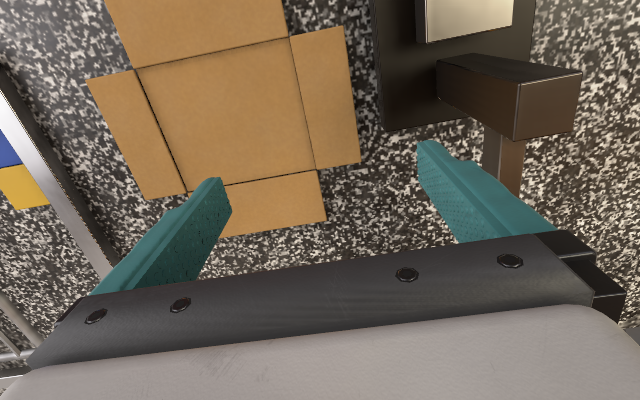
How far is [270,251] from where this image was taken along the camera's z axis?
0.50m

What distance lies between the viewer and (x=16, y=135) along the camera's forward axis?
1.271ft

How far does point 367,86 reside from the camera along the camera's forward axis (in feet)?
1.26

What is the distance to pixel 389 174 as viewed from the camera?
0.44m

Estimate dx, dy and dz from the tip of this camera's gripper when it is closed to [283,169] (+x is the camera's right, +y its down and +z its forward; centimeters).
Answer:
(-4.8, -2.8, 24.2)

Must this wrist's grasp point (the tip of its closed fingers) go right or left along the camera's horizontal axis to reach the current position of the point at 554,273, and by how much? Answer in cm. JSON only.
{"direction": "right", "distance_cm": 4.4}

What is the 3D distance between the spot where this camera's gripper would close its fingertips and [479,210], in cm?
9.7

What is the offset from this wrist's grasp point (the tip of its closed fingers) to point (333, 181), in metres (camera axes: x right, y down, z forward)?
(0.019, -0.013, 0.258)

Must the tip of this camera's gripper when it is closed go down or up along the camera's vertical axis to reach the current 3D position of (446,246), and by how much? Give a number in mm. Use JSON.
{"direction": "down", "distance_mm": 23}

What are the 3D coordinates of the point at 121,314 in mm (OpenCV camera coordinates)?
(-45, 26, 73)

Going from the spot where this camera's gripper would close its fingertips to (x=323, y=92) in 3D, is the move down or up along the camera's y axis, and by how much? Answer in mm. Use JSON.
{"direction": "up", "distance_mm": 114}

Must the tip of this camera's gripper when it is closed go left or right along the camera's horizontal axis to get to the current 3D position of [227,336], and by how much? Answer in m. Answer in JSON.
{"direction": "left", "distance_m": 0.017}

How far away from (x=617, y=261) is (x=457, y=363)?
0.66m

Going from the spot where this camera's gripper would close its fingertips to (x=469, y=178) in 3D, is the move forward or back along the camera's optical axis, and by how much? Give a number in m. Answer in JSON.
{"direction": "back", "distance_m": 0.062}

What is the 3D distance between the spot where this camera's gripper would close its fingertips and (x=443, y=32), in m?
0.22

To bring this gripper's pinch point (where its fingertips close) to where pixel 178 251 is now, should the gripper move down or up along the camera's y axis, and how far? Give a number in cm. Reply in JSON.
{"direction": "down", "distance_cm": 3.3}

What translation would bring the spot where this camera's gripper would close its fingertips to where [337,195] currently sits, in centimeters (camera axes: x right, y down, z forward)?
(2.5, 0.6, 26.8)

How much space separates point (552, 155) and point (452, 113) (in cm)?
17.2

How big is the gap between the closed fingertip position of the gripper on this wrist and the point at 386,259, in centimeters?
11.6

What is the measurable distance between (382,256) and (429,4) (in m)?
0.30
